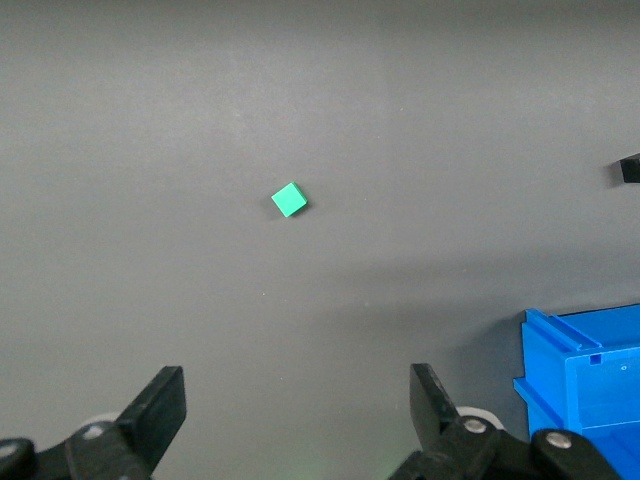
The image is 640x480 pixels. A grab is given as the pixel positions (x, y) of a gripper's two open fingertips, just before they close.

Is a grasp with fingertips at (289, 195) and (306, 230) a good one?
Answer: No

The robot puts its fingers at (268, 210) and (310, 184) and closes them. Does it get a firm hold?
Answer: Yes

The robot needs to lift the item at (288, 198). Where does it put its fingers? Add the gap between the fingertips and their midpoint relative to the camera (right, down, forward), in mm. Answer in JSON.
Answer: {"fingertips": [[274, 210], [306, 187]], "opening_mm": 57, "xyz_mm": [-47, -65, 564]}

